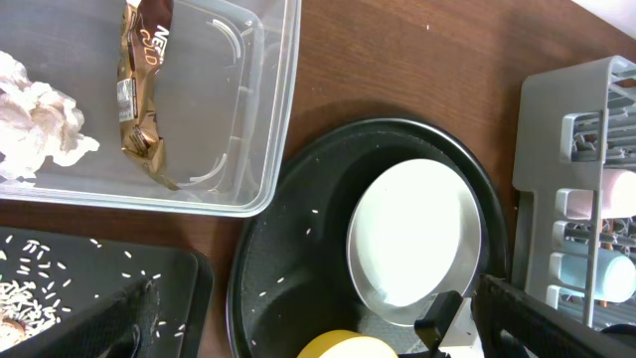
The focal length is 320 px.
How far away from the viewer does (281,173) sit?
12.33 inches

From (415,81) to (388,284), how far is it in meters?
0.24

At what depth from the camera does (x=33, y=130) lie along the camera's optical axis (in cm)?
20.0

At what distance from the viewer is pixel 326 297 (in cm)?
33.6

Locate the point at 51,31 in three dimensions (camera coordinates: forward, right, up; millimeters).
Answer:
(243, -203, 113)

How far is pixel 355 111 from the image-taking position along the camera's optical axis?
1.167 ft

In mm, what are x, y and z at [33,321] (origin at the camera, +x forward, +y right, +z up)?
(237, -212, -105)

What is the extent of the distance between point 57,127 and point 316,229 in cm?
22.6

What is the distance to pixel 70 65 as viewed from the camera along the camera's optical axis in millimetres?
247

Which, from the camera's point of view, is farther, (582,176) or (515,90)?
(515,90)

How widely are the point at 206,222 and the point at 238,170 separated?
0.181 ft

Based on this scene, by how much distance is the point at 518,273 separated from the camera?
43.0 centimetres

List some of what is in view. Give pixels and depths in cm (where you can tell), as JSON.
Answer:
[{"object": "tissue", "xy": [35, 115], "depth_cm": 20.7}, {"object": "clear tub", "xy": [268, 119]}]

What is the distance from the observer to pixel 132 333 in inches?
3.23

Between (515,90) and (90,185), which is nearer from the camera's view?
(90,185)

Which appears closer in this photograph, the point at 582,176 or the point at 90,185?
the point at 90,185

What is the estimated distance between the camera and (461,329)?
228 millimetres

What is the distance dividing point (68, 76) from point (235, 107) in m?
0.13
